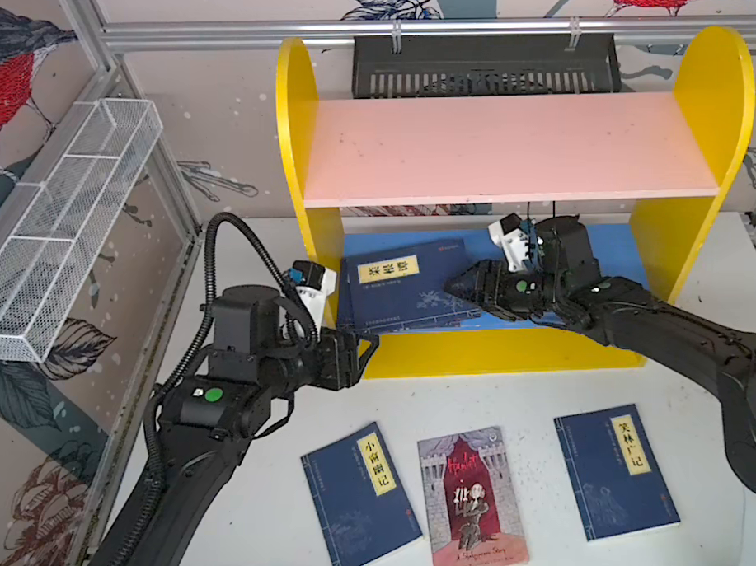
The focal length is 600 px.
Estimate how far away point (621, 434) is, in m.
0.917
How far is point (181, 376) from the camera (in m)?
0.583
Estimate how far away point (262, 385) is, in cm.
59.0
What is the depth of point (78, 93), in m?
0.918
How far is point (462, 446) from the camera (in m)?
0.911
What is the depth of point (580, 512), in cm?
85.5
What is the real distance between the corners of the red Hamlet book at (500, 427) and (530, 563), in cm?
19.2
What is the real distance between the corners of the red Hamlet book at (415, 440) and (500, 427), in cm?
13.2
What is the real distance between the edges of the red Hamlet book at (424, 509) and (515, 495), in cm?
13.2
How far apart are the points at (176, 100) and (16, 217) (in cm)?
40.5
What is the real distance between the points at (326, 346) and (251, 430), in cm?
14.8
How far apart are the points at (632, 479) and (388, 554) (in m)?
0.367
